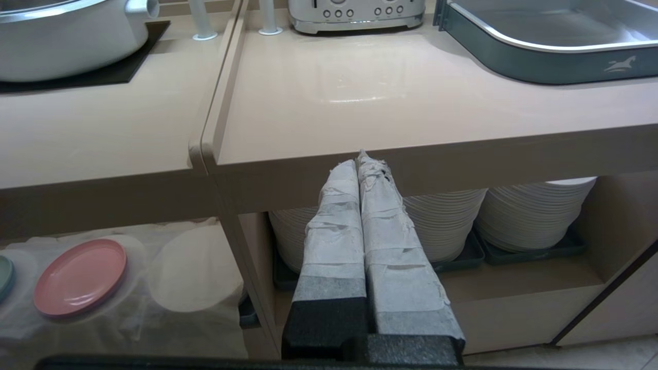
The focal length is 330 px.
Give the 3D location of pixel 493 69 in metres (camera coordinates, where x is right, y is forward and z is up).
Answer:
(0.288, 0.586, 0.207)

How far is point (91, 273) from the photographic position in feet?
2.56

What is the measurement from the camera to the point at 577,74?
532mm

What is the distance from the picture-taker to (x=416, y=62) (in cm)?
62.3

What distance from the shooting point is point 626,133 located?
466 millimetres

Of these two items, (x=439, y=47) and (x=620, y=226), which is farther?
(x=620, y=226)

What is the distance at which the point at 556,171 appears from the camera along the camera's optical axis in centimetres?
50.9

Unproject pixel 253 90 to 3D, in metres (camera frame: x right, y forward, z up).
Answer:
(-0.133, 0.564, 0.162)

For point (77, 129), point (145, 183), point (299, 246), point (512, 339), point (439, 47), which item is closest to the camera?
point (145, 183)

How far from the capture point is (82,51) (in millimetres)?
599

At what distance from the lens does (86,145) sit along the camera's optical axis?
466mm

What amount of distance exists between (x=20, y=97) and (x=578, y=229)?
49.53 inches

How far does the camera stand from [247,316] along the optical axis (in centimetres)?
74.3

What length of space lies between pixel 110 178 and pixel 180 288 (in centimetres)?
43.2

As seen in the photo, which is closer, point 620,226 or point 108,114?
point 108,114

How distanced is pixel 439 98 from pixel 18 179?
590mm

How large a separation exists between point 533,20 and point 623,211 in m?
0.49

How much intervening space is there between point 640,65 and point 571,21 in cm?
25.7

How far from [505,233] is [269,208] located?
0.63m

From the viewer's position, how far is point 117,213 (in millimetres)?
455

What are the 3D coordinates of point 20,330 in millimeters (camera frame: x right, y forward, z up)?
(-675, 715, -314)

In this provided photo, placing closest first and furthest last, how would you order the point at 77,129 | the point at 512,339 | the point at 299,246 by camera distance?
the point at 77,129 < the point at 299,246 < the point at 512,339

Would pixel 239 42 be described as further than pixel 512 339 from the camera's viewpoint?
No
